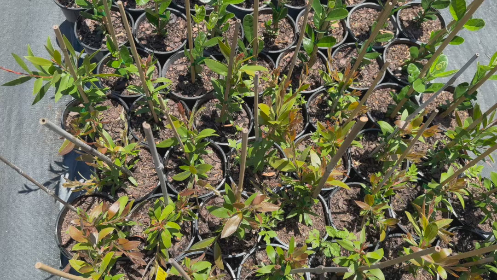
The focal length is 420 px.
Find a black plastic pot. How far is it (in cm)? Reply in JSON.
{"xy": [201, 238], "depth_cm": 88.3}
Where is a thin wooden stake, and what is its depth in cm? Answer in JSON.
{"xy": [230, 67], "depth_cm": 81.7}
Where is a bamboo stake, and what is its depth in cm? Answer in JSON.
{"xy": [426, 102], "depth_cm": 91.5}
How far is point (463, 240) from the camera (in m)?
0.95
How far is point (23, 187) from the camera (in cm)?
102.6
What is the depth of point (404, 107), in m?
1.05
